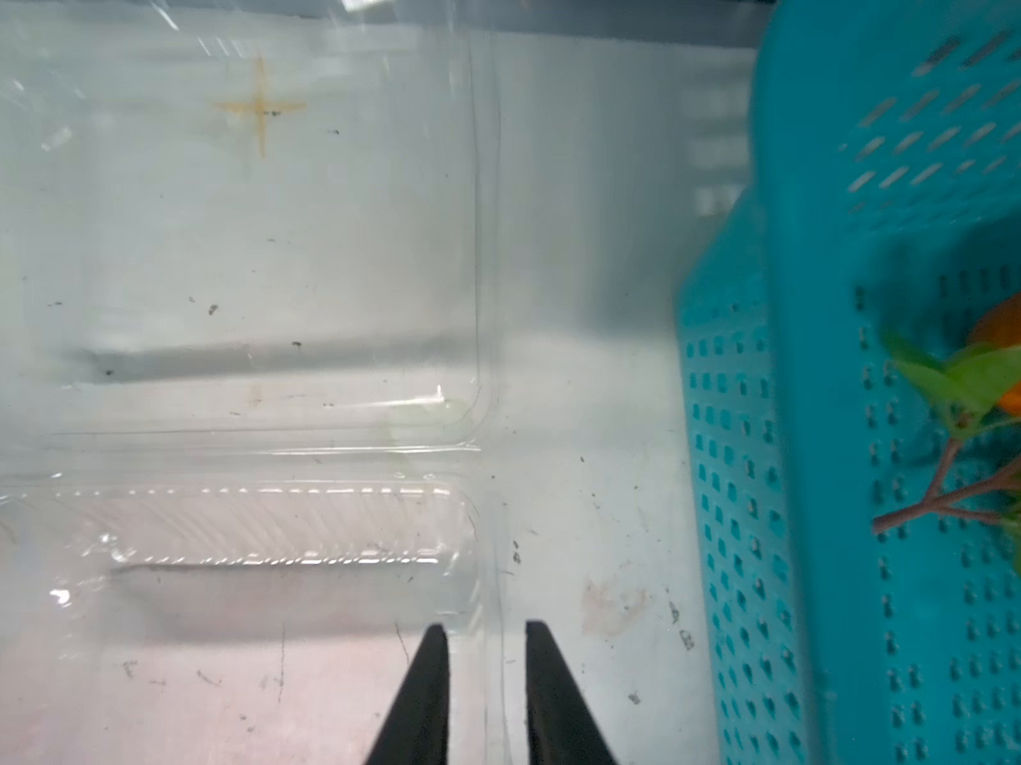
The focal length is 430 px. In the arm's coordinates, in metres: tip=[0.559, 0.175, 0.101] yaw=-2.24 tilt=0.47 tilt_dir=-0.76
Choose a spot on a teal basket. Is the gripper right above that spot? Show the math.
Teal basket: at (898, 676)
Where the gripper would land: (469, 527)
Offset right in the picture: about 0.185 m
Offset up in the picture: about -0.059 m
Picture right, in the arm's axes = (cos(yaw), sin(yaw)) = (cos(-2.24), sin(-2.24)) = (-0.620, -0.784)
Picture up, in the arm's axes = (-sin(yaw), cos(yaw)) = (0.784, -0.620)
Move = offset right * picture right + offset up * picture up = 0.185 * (-0.620, -0.784) + (-0.059) * (0.784, -0.620) = (-0.161, -0.108) m
Target = tip + move = (0.559, 0.175) + (-0.161, -0.108) = (0.398, 0.067) m
Distance to move = sqrt((-0.161)^2 + (-0.108)^2) = 0.194 m
Lined up (within 0.02 m)? 0.194 >= 0.02, so no
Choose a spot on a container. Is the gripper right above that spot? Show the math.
Container: at (217, 173)
Where the gripper would land: (469, 527)
Offset right in the picture: about -0.102 m
Offset up in the picture: about 0.134 m
Picture right, in the arm's axes = (cos(yaw), sin(yaw)) = (cos(-2.24), sin(-2.24)) = (-0.620, -0.784)
Picture up, in the arm's axes = (-sin(yaw), cos(yaw)) = (0.784, -0.620)
Move = offset right * picture right + offset up * picture up = -0.102 * (-0.620, -0.784) + 0.134 * (0.784, -0.620) = (0.168, -0.003) m
Target = tip + move = (0.559, 0.175) + (0.168, -0.003) = (0.727, 0.172) m
Distance to move = sqrt(0.168^2 + (-0.003)^2) = 0.168 m
Lined up (within 0.02 m)? 0.168 >= 0.02, so no
